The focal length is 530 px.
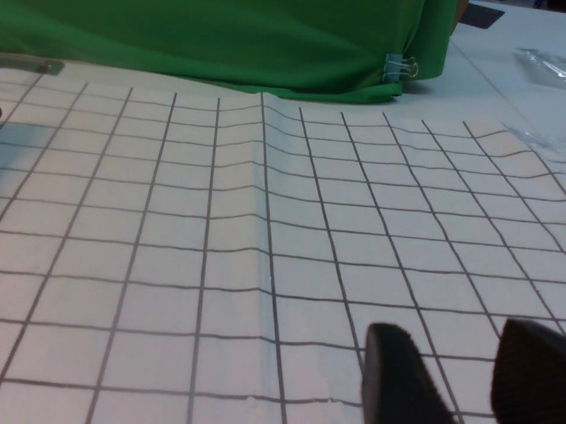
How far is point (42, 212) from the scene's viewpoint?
1.256ft

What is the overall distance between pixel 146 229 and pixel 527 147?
422 mm

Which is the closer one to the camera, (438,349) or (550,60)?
(438,349)

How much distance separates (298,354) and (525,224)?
0.263m

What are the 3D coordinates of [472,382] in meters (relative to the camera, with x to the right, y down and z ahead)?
(0.109, 0.099, 0.313)

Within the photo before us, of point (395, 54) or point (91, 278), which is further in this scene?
point (395, 54)

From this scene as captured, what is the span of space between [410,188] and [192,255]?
8.74 inches

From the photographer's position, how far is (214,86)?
0.622 meters

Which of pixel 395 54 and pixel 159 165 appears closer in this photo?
pixel 159 165

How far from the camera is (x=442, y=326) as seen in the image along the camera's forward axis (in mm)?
349

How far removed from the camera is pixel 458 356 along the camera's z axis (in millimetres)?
328

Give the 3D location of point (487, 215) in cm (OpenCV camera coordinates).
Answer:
(17.6, 0.3, 47.2)

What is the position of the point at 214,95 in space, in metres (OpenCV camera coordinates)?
(-0.077, -0.131, 0.602)

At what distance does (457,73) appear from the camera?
804 mm

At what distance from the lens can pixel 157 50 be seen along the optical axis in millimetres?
623

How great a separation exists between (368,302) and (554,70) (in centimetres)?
72.0

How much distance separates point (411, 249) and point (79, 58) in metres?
0.441

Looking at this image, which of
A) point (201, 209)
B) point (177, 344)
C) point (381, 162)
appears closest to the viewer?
point (177, 344)

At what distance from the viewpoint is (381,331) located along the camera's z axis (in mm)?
104

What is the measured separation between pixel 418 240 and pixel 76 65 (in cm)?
43.3

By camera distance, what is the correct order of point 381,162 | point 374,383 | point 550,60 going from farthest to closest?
point 550,60, point 381,162, point 374,383

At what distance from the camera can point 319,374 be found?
0.300m

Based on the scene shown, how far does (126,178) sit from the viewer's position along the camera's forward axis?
43.7 cm
